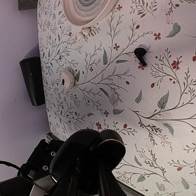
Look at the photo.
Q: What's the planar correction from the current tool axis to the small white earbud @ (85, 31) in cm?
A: 0.1 centimeters to the left; 9.8 centimeters up
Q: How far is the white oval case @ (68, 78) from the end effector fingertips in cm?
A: 29.0 centimeters
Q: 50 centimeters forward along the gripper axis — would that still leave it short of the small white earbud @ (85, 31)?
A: no
